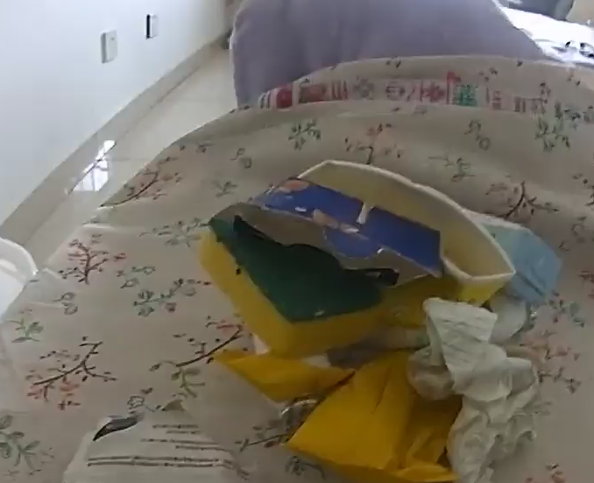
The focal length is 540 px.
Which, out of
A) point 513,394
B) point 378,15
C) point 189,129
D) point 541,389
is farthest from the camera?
point 189,129

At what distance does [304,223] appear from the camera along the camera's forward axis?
0.818ft

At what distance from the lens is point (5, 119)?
0.932 m

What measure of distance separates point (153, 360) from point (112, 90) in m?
1.362

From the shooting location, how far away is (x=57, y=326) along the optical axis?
31.6 cm

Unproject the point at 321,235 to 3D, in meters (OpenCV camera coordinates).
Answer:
(0.011, -0.003, 0.243)

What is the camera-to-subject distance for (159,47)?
1857 millimetres

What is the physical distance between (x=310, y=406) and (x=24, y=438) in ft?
0.493

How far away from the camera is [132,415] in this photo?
26.0cm

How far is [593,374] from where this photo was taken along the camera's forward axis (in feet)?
1.009

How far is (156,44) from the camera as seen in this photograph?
181.7 centimetres

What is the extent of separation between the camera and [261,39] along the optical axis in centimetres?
46.3

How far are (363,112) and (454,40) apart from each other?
98 mm

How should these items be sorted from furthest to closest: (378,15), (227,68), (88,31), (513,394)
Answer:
1. (227,68)
2. (88,31)
3. (378,15)
4. (513,394)

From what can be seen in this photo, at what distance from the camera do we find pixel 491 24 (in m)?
0.421

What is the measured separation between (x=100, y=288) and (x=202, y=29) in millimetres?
2375

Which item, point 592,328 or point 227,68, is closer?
point 592,328

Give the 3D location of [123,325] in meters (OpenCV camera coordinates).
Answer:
(-0.108, 0.049, 0.322)

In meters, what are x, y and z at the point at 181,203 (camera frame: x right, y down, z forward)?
(-0.096, -0.034, 0.450)

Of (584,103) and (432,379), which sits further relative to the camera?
(584,103)

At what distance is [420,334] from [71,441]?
191mm

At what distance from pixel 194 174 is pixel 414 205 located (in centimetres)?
24.8

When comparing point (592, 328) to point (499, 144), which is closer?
point (592, 328)
